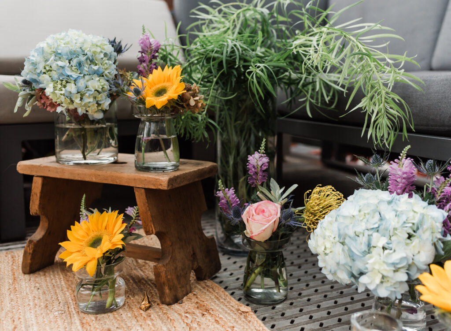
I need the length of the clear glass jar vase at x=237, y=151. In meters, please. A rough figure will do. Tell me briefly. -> close to 0.34 metres
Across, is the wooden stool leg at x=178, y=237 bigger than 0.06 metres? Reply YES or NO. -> YES
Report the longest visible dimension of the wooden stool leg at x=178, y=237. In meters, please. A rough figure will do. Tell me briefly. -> 0.19 metres or so.
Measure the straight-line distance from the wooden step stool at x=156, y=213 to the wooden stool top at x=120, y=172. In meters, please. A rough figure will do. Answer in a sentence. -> It's about 0.10 metres.
